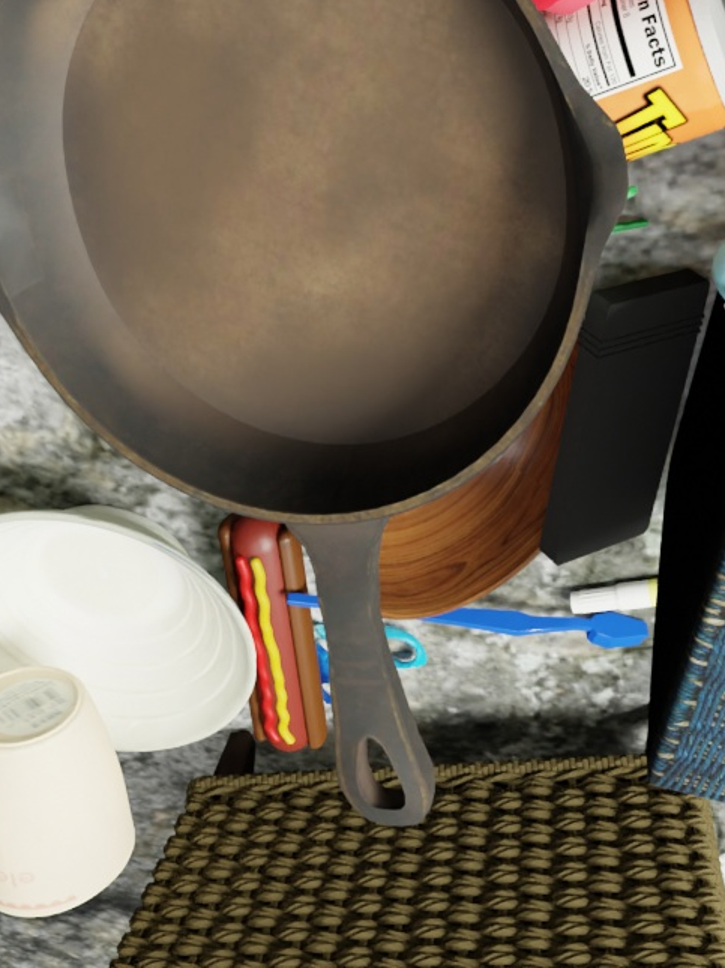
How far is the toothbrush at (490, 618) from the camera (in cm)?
69.6
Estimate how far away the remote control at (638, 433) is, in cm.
59.2
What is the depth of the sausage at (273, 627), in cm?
71.2
